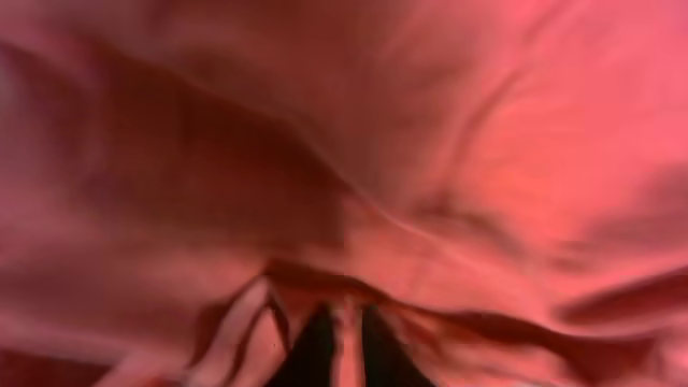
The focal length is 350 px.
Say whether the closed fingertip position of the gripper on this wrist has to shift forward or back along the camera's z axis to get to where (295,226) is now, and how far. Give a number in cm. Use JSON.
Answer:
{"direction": "forward", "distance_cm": 1.9}

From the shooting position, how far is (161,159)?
0.104 meters

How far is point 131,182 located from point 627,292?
180mm

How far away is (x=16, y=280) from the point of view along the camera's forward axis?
0.109m

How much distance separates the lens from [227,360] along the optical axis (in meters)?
0.125

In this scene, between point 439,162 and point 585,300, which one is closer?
point 439,162

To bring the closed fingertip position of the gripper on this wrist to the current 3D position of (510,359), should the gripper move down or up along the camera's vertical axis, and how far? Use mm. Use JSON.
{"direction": "down", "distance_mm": 32}

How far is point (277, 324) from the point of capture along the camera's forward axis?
123mm

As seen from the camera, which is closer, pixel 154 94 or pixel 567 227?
pixel 154 94

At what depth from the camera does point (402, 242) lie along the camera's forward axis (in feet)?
0.390

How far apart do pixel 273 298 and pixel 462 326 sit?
0.235 feet

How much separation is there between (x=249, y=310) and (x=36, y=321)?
70 millimetres

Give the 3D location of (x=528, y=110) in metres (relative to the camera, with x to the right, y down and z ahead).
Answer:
(0.057, -0.026, 0.108)

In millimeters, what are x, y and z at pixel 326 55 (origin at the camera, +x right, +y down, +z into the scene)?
(-6, -39, 98)

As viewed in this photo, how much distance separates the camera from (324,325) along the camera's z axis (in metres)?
0.077

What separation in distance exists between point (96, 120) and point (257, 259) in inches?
2.44

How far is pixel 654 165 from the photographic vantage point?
0.118 m

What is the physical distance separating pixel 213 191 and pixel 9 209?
60mm

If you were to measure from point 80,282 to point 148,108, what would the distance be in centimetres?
6.3

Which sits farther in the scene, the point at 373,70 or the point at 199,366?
the point at 199,366

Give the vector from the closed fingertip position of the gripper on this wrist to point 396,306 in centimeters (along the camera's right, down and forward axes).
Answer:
(1.9, 0.7, 3.1)

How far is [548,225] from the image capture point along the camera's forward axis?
0.398 ft

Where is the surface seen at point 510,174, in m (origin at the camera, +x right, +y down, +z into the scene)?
(0.054, -0.006, 0.115)

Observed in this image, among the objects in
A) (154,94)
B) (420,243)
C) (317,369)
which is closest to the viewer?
(317,369)

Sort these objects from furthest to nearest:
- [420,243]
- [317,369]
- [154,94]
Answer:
[420,243], [154,94], [317,369]

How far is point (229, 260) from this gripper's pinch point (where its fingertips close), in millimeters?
44

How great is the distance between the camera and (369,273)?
0.398 feet
